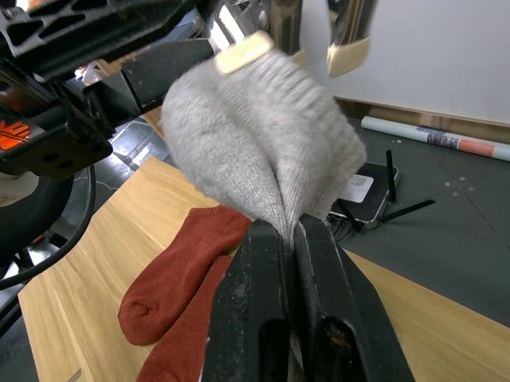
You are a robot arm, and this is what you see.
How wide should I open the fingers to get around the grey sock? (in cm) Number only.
7.2
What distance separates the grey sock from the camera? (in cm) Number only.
10.4
